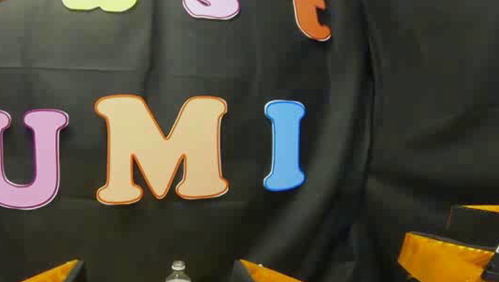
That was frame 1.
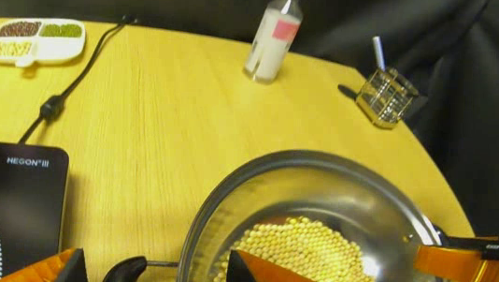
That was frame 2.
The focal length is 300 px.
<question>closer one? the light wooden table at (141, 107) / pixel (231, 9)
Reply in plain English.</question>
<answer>The light wooden table at (141, 107) is closest.</answer>
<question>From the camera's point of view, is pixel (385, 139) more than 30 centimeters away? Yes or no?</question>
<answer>Yes</answer>
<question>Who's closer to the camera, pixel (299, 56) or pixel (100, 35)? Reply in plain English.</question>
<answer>Pixel (100, 35) is nearer the lens.</answer>
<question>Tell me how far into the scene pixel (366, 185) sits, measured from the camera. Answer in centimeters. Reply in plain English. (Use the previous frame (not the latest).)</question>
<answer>I'd estimate 99.0 centimeters.</answer>
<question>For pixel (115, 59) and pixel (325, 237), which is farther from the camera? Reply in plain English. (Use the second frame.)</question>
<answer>That would be pixel (115, 59).</answer>
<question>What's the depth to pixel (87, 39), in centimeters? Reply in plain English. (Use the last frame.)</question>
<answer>42.2 centimeters, roughly.</answer>
